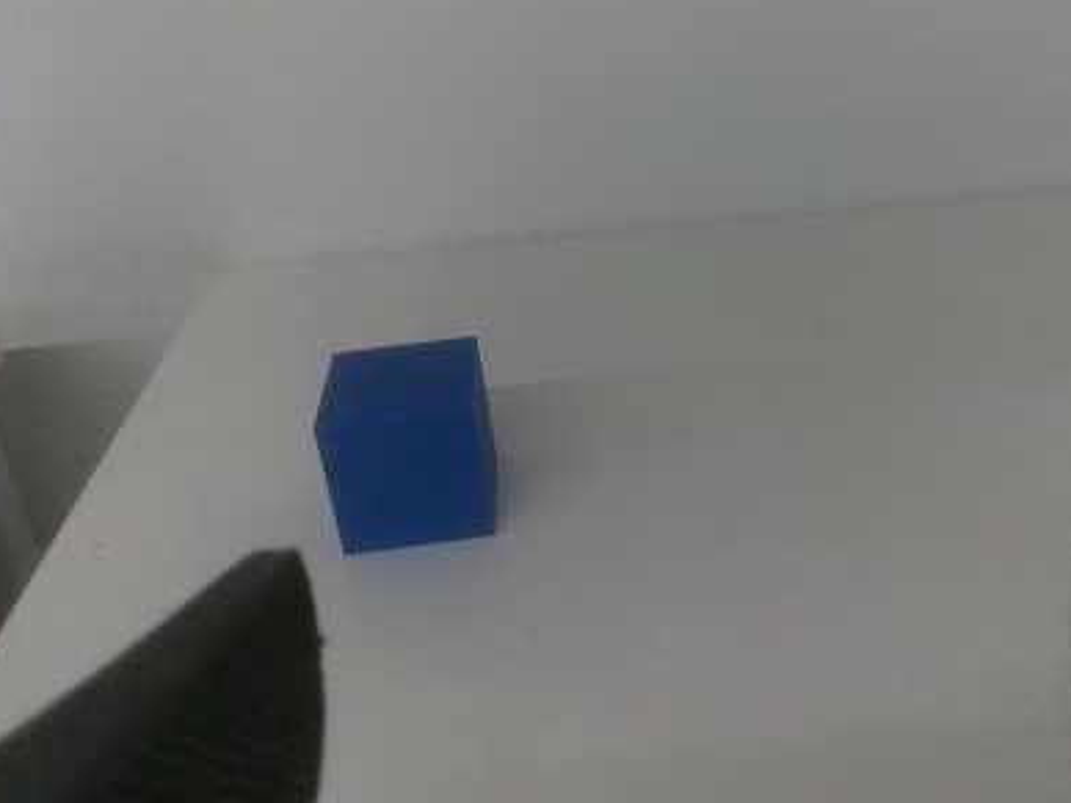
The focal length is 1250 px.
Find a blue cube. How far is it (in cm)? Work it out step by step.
Position in the image: (404, 429)
Edges: (392, 348), (418, 542)
Size in the image = sqrt((418 - 392)^2 + (542 - 348)^2) = 196 px
Physical size ≈ 6.8 cm
Depth = focal length * physical size / size in the image = 1250 * 6.8 / 196 = 43.4 cm
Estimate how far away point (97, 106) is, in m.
0.60
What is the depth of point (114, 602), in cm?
40.5
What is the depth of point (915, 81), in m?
0.61
